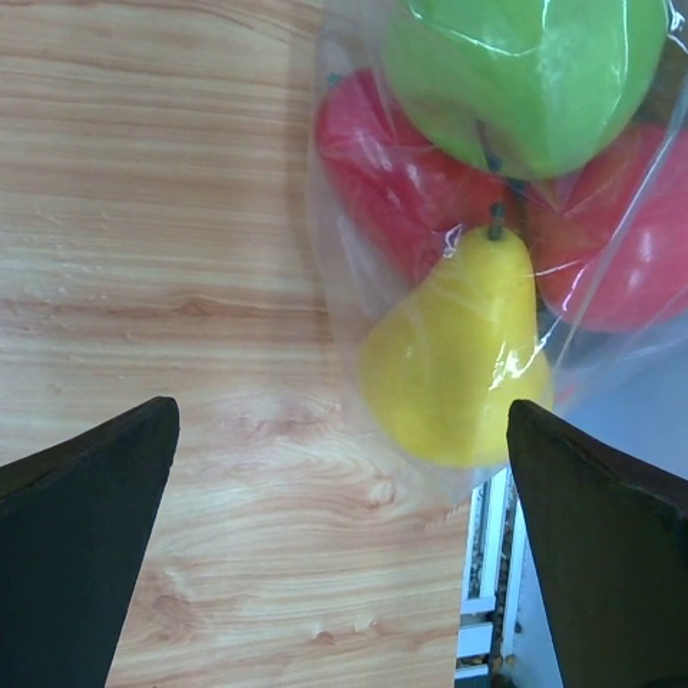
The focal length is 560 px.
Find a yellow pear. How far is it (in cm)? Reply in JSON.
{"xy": [462, 351], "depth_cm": 18.7}
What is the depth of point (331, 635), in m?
0.29
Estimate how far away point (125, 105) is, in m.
0.23
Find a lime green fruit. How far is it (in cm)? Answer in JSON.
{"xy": [526, 73], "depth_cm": 13.6}
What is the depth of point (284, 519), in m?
0.28
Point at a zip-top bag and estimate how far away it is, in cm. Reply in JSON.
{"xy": [343, 274], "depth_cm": 26.3}
